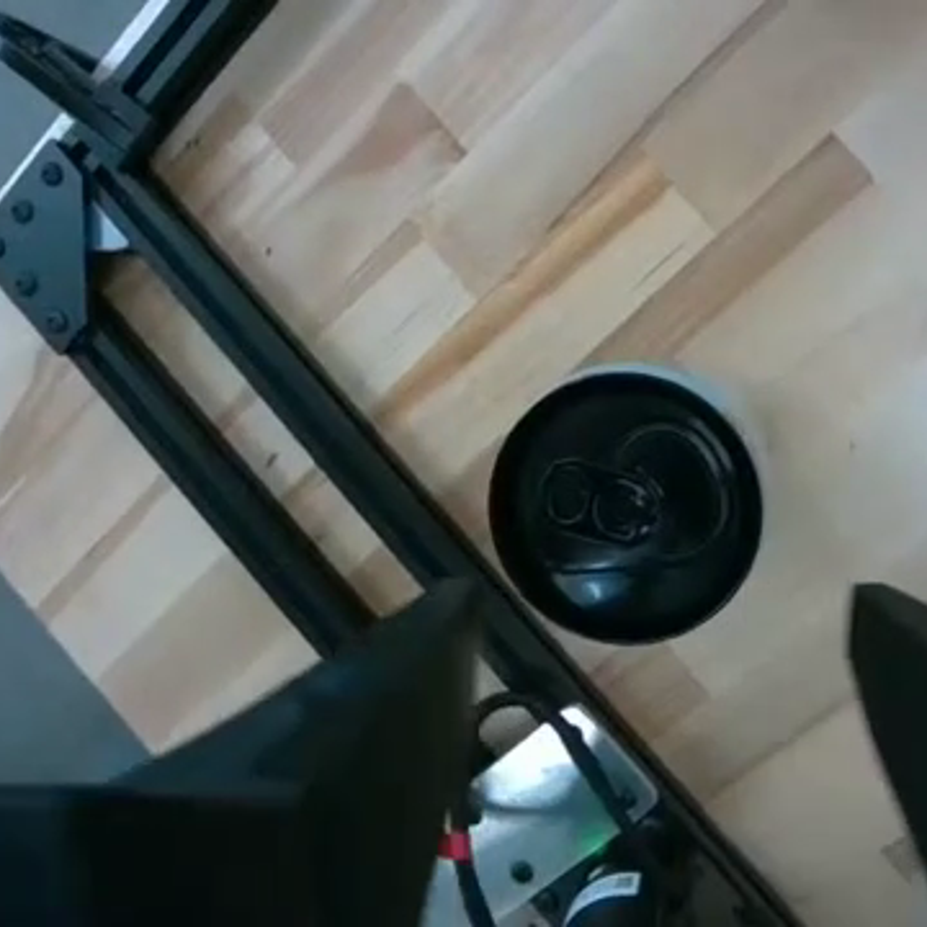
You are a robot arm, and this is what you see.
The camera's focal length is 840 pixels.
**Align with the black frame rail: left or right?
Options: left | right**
left

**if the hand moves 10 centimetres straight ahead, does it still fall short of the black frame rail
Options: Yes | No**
Yes

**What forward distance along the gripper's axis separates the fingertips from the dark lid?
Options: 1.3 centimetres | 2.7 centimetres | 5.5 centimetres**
5.5 centimetres

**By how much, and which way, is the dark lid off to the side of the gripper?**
Left by 0.3 centimetres

